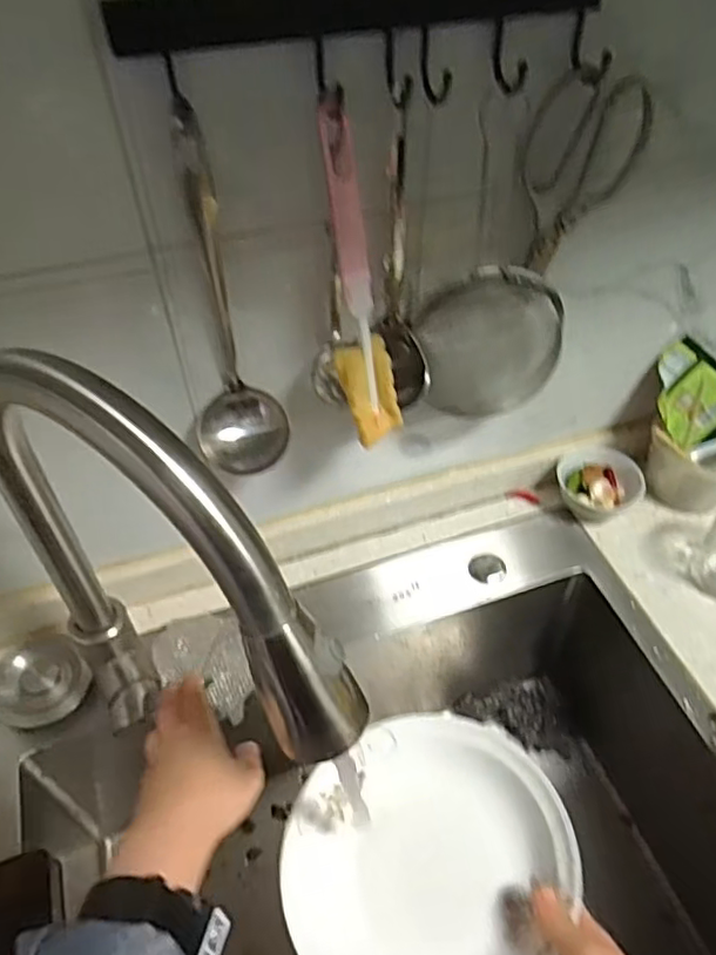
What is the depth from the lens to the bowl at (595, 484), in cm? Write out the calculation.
Edges: (557, 484), (645, 484)
Physical size across the line of sight ≈ 9.4 cm
Size in pixels = 645 - 557 = 88 px
Focal length ≈ 700 px
Depth = focal length · physical size / size in pixels = 700 · 9.4 / 88 = 74.8 cm
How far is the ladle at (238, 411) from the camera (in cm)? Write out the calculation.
Edges: (172, 99), (281, 459)
Physical size across the line of sight ≈ 25.4 cm
Size in pixels = √((281 - 172)² + (459 - 99)²) = 376 px
Depth = focal length · physical size / size in pixels = 700 · 25.4 / 376 = 47.3 cm
